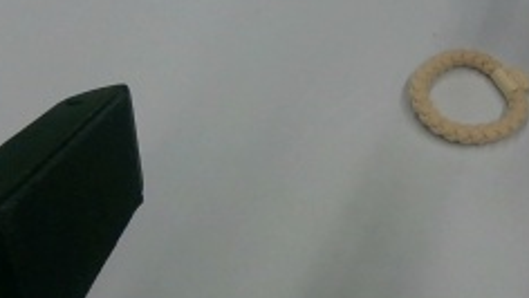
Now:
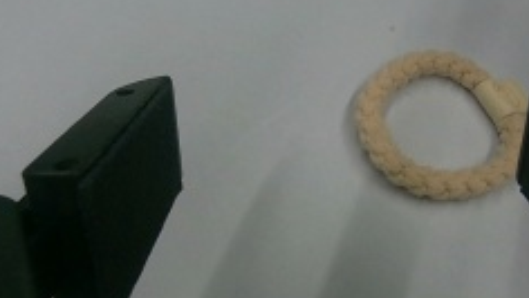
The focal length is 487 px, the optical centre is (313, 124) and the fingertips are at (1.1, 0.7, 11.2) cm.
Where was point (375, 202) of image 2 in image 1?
[422, 145]
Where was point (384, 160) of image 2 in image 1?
[428, 118]
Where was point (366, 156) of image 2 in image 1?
[417, 116]
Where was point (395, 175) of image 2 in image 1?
[436, 127]
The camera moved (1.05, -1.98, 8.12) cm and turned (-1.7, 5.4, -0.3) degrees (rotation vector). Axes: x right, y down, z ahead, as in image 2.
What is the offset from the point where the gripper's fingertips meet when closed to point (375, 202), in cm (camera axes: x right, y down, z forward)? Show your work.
Match in image 1: (422, 145)
Lens distortion: small
Corrected for the turn = (422, 145) rotated by (1.7, -5.4, 0.3) degrees = (375, 131)
Disparity in y = 131 - 202 = -71 px
Pixels from centre = 131 - 124 = 7 px
Depth = (focal length * move down - pixels from centre * move ahead) / disparity = (487 * (-1.98) - 7 * 8.12) / (-71) = (-964.26 - 56.84) / (-71) = -1021.1 / (-71) = 14.4 cm
Right of the camera = (x - centre x) * depth / focal length = (375 - 313) * 14.4 / 487 = 1.8 cm
Down from the camera = (y - centre y) * depth / focal length = (202 - 124) * 14.4 / 487 = 2.3 cm
Offset = (right, down, depth) - fingertips = (1.8, 2.3, 14.4) - (1.1, 0.7, 11.2) = (0.7, 1.6, 3.2) cm
Is that point where the fingertips would close? no
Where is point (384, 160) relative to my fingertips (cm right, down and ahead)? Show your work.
Match in image 1: (428, 118)
Lens distortion: small
Corrected for the turn = (428, 118) rotated by (1.7, -5.4, 0.3) degrees = (381, 104)
Disparity in y = 104 - 160 = -56 px
Pixels from centre = 104 - 124 = -20 px
Depth = (focal length * move down - pixels from centre * move ahead) / disparity = (487 * (-1.98) - (-20) * 8.12) / (-56) = (-964.26 - (-162.4)) / (-56) = -801.86 / (-56) = 14.3 cm
Right of the camera = (x - centre x) * depth / focal length = (384 - 313) * 14.3 / 487 = 2.1 cm
Down from the camera = (y - centre y) * depth / focal length = (160 - 124) * 14.3 / 487 = 1.1 cm
Offset = (right, down, depth) - fingertips = (2.1, 1.1, 14.3) - (1.1, 0.7, 11.2) = (1.0, 0.4, 3.1) cm
Is that point where the fingertips would close? no
